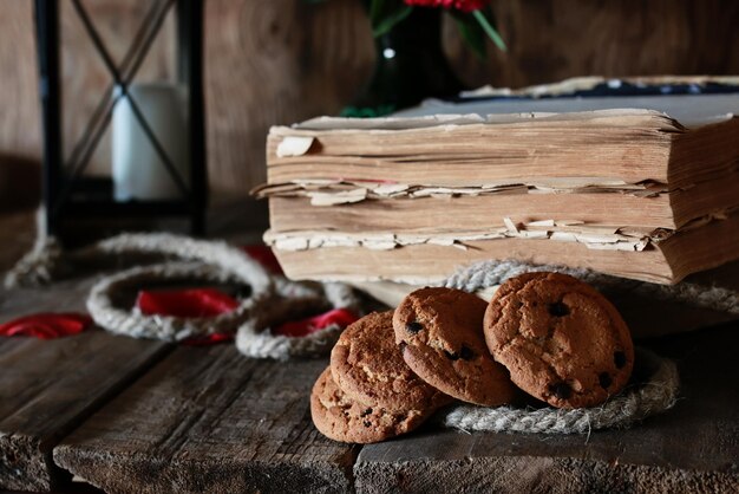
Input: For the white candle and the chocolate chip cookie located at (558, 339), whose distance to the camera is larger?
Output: It would be the white candle.
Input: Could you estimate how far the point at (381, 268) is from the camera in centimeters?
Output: About 77.2 cm.
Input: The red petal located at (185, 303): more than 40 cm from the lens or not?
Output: yes
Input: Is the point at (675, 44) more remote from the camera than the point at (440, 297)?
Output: yes
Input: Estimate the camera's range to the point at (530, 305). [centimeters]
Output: 66.7 cm from the camera.
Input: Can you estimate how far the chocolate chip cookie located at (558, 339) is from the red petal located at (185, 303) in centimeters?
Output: About 27.3 cm, straight-line.
